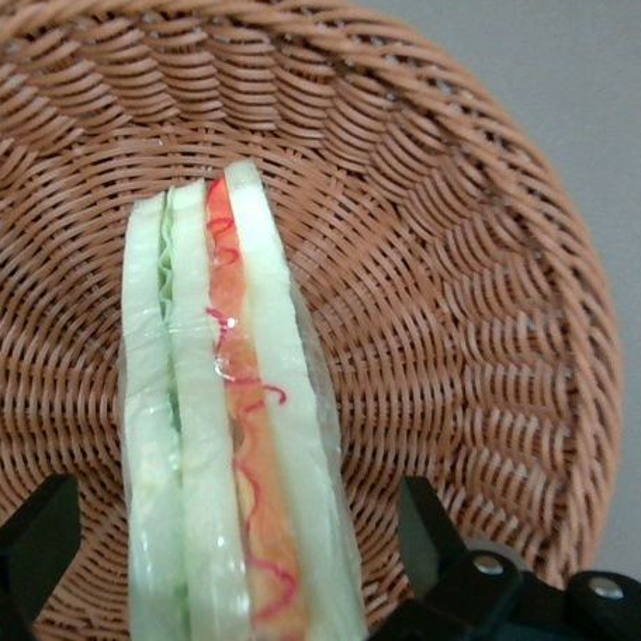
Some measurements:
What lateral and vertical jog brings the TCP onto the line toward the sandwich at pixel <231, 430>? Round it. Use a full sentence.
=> The lateral and vertical move bringing the gripper in line with the sandwich at pixel <231, 430> is 0.00 m to the left and 0.03 m up.
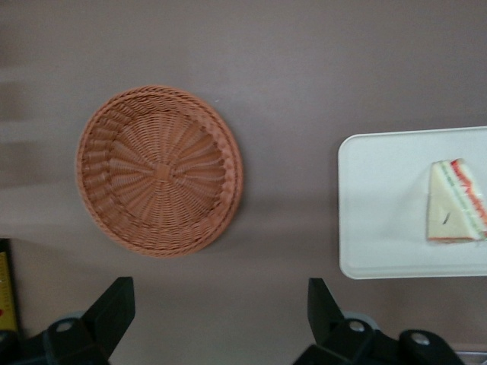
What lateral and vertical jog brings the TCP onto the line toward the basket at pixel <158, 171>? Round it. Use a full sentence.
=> The lateral and vertical move bringing the gripper in line with the basket at pixel <158, 171> is 0.14 m to the left and 0.02 m up.
